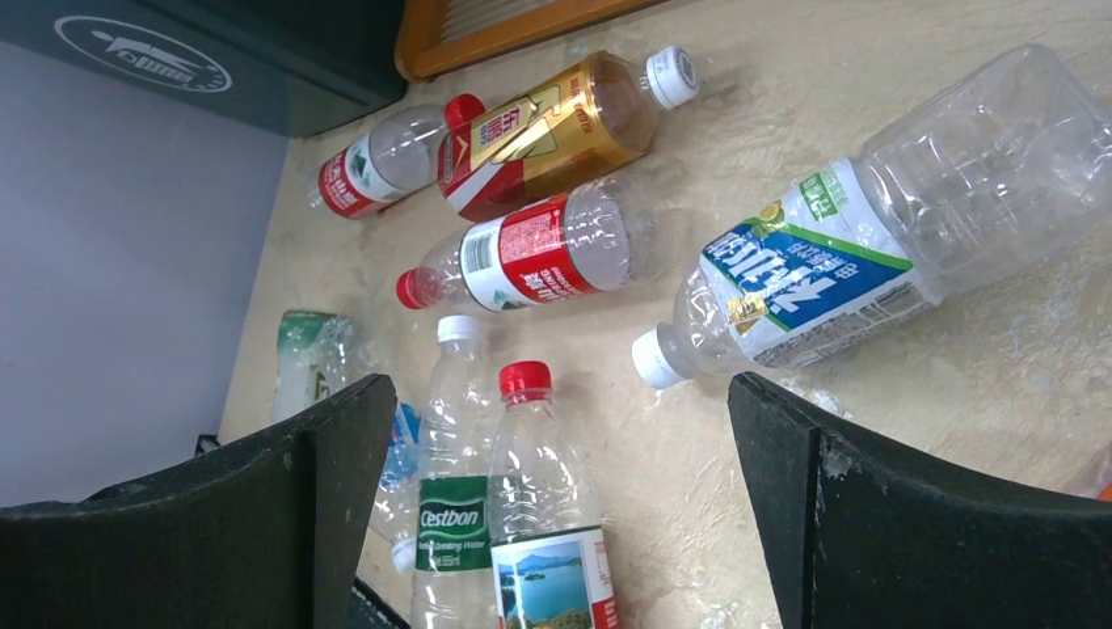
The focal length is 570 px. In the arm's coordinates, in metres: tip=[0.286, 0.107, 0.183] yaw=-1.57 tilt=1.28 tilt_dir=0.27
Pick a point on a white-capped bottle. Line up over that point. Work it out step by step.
White-capped bottle: at (974, 186)
Going straight down, the gripper lands at: (803, 428)
Gap right in the picture ≈ 0.090 m
Gap up in the picture ≈ 0.069 m
Picture right, in the arm's axes = (cos(yaw), sin(yaw)) = (cos(-1.57), sin(-1.57)) = (0.001, -1.000)
Picture up, in the arm's axes = (-sin(yaw), cos(yaw)) = (1.000, 0.001)
Move = gap right * picture right + gap up * picture up = 0.090 * (0.001, -1.000) + 0.069 * (1.000, 0.001) = (0.069, -0.090) m
New position = tip + move = (0.286, 0.107) + (0.069, -0.090) = (0.355, 0.017) m
Length of the move = sqrt(0.069^2 + (-0.090)^2) = 0.113 m
Lined up already (within 0.02 m)? 0.113 >= 0.02, so no
